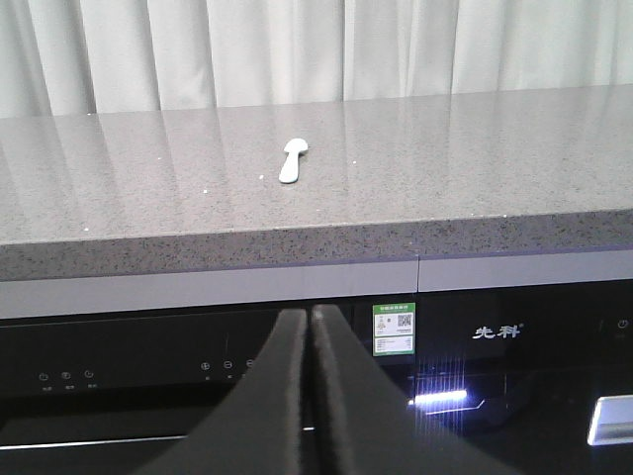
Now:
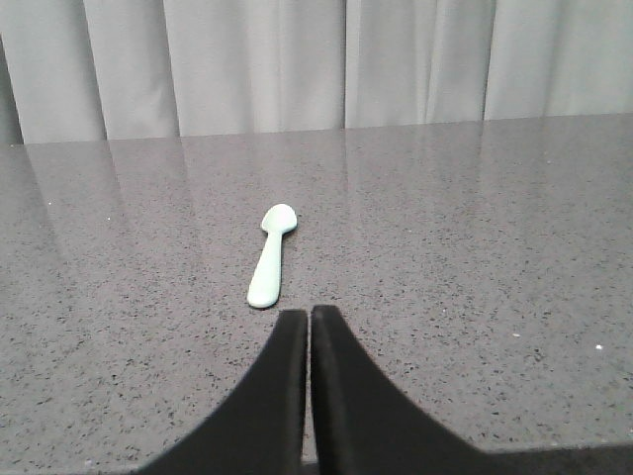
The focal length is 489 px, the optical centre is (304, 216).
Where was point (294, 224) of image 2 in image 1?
[306, 148]
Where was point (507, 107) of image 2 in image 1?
[469, 84]
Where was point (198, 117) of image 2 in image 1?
[230, 93]
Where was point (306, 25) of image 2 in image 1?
[313, 21]
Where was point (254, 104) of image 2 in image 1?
[273, 83]
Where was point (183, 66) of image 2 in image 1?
[220, 53]
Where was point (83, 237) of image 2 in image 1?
[168, 159]
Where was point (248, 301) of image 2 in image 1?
[280, 180]
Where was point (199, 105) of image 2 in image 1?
[231, 83]
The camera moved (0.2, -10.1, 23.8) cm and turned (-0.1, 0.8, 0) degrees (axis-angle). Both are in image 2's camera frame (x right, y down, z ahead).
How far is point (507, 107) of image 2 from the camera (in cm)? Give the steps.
Same point in image 1: (469, 84)
Lens distortion: small
With the camera's turn undone = (469, 84) rotated by (0.1, -0.8, 0) degrees = (462, 84)
Parallax in x = 462 − 507 = -45 px
Pixels from centre = 462 − 304 = 158 px
Depth = (focal length × move right − pixels from centre × move ahead) ÷ parallax = (489 × 0.2 − 158 × 23.8) ÷ (-45) = (97.8 − 3760.4) ÷ (-45) = -3662.6 ÷ (-45) = 81.4 cm
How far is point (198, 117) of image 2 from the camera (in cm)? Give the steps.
Same point in image 1: (230, 93)
Lens distortion: small
With the camera's turn undone = (230, 93) rotated by (0.1, -0.8, 0) degrees = (223, 92)
Parallax in x = 223 − 198 = 25 px
Pixels from centre = 223 − 304 = -81 px
Depth = (focal length × move right − pixels from centre × move ahead) ÷ parallax = (489 × 0.2 − (-81) × 23.8) ÷ 25 = (97.8 − (-1927.8)) ÷ 25 = 2025.6 ÷ 25 = 81.0 cm
